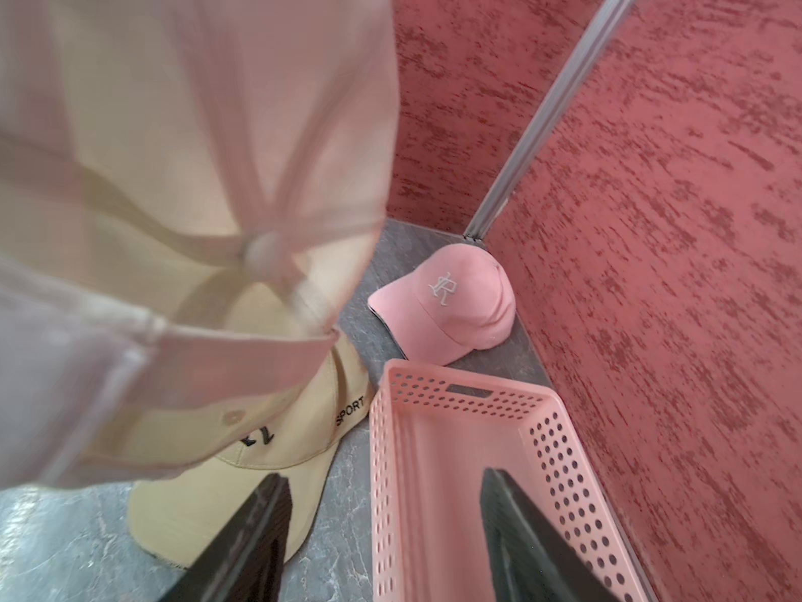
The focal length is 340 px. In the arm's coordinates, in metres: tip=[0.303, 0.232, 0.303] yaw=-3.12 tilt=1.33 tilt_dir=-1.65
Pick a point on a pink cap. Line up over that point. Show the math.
Pink cap: pixel (448, 306)
Going straight down, the gripper lands: below the image
Gap right in the image ≈ 0.190 m
Gap up in the image ≈ 0.348 m
Image right, in the arm's axes = (cos(yaw), sin(yaw)) = (cos(-3.12), sin(-3.12)) = (-1.000, -0.022)
Image up, in the arm's axes = (-sin(yaw), cos(yaw)) = (0.022, -1.000)
Move = gap right × image right + gap up × image up = 0.190 × (-1.000, -0.022) + 0.348 × (0.022, -1.000) = (-0.182, -0.352) m
Target = tip + move = (0.303, 0.232) + (-0.182, -0.352) = (0.121, -0.120) m
Length of the move = √((-0.182)² + (-0.352)²) = 0.396 m
Lined up before moving (within 0.02 m)? 0.396 ≥ 0.02, so no
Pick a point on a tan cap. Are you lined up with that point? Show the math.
Tan cap: pixel (227, 473)
Going straight down, the gripper lands: below the image
Gap right in the image ≈ -0.051 m
Gap up in the image ≈ 0.094 m
Image right, in the arm's axes = (cos(yaw), sin(yaw)) = (cos(-3.12), sin(-3.12)) = (-1.000, -0.022)
Image up, in the arm's axes = (-sin(yaw), cos(yaw)) = (0.022, -1.000)
Move = gap right × image right + gap up × image up = -0.051 × (-1.000, -0.022) + 0.094 × (0.022, -1.000) = (0.053, -0.093) m
Target = tip + move = (0.303, 0.232) + (0.053, -0.093) = (0.356, 0.139) m
Length of the move = √(0.053² + (-0.093)²) = 0.107 m
Lined up (within 0.02 m)? 0.107 ≥ 0.02, so no
